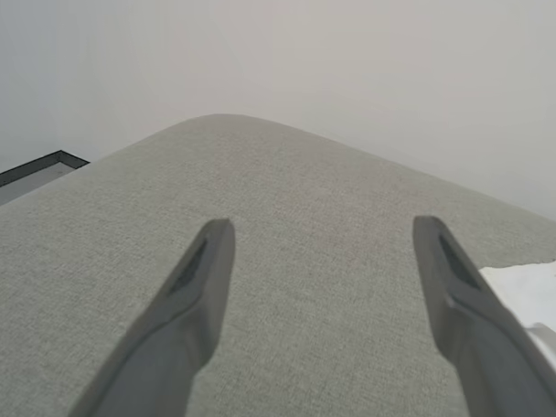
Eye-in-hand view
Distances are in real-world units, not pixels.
What's the length of the vector from pixel (529, 306) to pixel (32, 284)? Roughly is fine.

325 millimetres.

Pixel (543, 151) is it farther from camera than pixel (529, 306)? Reply YES or NO.

YES.

Using depth, how far is pixel (168, 176) from pixel (24, 148)? Roughly is fine.

712 millimetres.

pixel (97, 27) or pixel (168, 176) nearer to camera

Pixel (168, 176).

When you look at this picture and think about how far things are from the camera, which would you say is nearer, pixel (162, 229) or pixel (24, 148)?

Pixel (162, 229).

